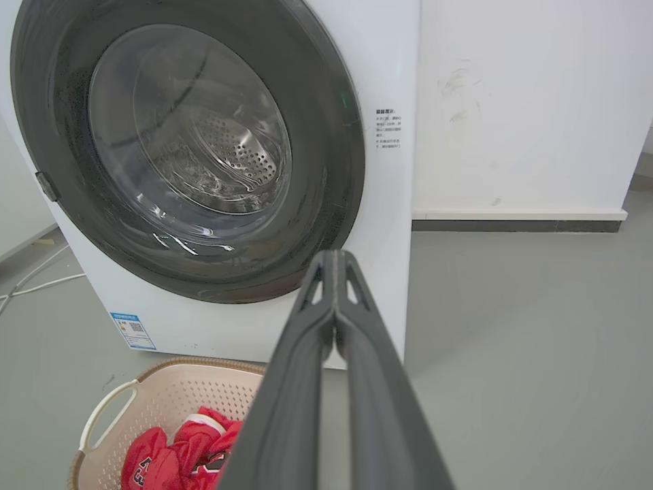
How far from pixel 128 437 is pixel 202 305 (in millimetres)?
235

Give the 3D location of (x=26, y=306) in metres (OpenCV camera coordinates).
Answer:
(-0.906, 0.186, 0.986)

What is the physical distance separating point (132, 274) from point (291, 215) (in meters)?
0.357

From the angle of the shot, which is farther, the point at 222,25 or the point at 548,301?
the point at 548,301

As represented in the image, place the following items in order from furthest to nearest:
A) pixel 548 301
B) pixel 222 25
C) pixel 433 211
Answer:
pixel 433 211 > pixel 548 301 > pixel 222 25

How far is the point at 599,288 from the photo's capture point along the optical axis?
83.1 centimetres

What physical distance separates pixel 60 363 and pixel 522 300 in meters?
1.130

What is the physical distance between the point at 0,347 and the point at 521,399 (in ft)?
4.063

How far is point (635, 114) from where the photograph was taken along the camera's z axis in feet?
2.805

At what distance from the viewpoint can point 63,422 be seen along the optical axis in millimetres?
654

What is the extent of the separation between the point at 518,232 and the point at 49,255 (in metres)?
1.663

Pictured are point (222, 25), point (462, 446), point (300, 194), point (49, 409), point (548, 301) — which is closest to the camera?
point (222, 25)

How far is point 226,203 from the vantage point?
55.9 cm

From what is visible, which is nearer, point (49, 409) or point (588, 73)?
point (49, 409)

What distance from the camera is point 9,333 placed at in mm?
892

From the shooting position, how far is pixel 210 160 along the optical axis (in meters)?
0.524

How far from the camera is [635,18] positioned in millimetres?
747

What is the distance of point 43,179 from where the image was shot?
1.596 feet

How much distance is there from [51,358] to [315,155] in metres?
0.864

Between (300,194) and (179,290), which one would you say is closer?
(300,194)

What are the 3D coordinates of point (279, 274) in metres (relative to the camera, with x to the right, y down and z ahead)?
(-0.072, 0.044, 0.504)

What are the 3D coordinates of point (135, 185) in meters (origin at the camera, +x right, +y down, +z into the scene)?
(-0.313, -0.097, 0.543)

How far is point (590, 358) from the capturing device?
67.1 cm
